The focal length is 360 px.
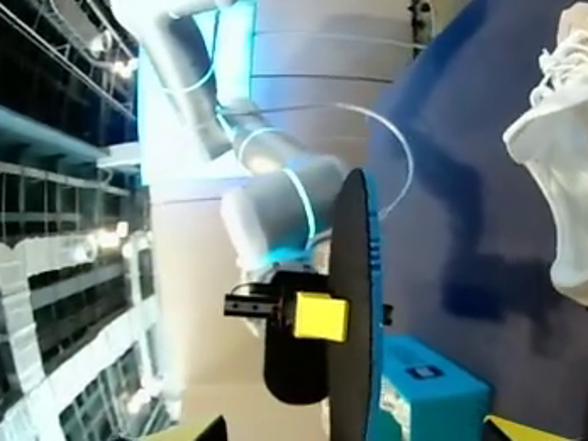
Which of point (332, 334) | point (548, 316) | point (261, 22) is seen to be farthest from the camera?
point (261, 22)

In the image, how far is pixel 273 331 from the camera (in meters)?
0.278

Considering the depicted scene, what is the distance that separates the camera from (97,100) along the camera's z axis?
19.478 ft

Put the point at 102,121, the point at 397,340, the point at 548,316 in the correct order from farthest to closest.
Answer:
the point at 102,121
the point at 397,340
the point at 548,316

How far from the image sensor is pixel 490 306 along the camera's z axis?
46.3cm

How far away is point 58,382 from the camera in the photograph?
442.1 centimetres

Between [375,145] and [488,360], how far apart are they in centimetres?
74.6

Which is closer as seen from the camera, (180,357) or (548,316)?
(548,316)

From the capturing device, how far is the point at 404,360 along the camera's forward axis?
603mm

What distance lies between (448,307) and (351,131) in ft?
6.205

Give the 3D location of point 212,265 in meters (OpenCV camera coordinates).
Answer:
(-0.575, 0.298, 2.466)

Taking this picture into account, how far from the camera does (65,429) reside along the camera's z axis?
178.00 inches

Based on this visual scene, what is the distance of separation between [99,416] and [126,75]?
675.8 cm

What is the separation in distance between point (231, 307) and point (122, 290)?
761.9cm

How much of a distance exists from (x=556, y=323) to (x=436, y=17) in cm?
245.7

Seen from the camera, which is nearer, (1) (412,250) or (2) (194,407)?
(1) (412,250)

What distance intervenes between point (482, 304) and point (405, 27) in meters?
2.434

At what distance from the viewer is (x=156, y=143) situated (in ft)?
6.243

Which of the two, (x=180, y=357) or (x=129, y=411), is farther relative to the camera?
(x=129, y=411)

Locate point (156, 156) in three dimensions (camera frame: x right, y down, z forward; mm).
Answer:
(-786, -382, 1929)

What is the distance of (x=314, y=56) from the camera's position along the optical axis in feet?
7.291

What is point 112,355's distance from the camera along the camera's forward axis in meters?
6.153

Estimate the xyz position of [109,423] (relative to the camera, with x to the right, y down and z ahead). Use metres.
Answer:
(-4.094, 3.903, 5.918)
